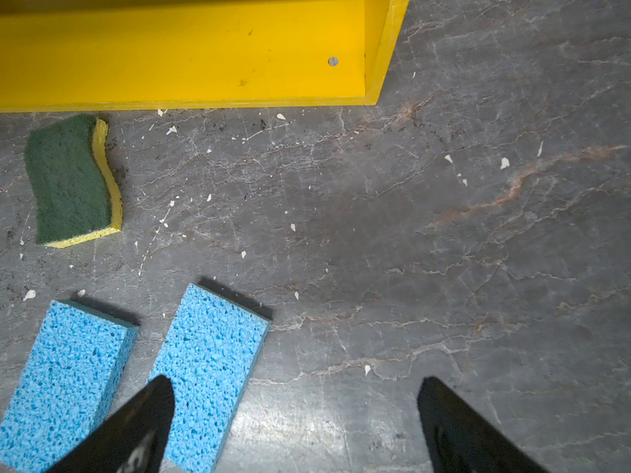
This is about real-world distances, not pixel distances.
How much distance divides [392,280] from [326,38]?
0.733ft

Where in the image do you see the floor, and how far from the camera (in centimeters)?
(467, 245), 23.5 centimeters

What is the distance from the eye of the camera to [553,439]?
0.210m

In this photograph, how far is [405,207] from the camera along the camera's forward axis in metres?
0.241

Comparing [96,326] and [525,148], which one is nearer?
[96,326]

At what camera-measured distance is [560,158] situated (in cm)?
24.6

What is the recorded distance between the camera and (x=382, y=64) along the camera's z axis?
21.2 cm

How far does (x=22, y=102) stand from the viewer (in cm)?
25.7

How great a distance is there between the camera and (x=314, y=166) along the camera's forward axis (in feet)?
0.815

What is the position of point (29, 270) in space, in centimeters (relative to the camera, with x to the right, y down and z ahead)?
(-27.3, 3.0, 23.7)

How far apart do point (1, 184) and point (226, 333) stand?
0.282 meters

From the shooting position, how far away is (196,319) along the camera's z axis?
0.699 ft

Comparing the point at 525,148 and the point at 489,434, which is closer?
the point at 489,434

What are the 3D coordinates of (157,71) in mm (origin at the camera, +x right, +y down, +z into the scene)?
(-160, -155, 258)

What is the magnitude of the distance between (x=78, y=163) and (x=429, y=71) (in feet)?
1.114

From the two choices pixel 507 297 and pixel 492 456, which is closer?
pixel 492 456

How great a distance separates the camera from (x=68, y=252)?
9.40 inches

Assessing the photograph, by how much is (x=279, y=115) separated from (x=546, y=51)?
0.850 feet
